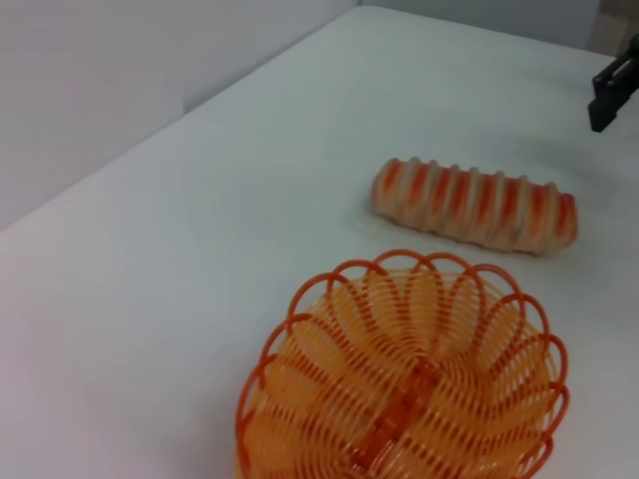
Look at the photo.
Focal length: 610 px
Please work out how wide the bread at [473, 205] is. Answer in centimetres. 5.0 centimetres, roughly.
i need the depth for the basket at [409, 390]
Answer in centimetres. About 31.2 centimetres from the camera.
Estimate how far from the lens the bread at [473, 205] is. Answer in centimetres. I'd estimate 40.5 centimetres.
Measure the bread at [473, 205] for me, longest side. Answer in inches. Around 5.4 inches long.
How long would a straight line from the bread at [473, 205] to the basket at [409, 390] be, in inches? About 5.8 inches, straight-line.
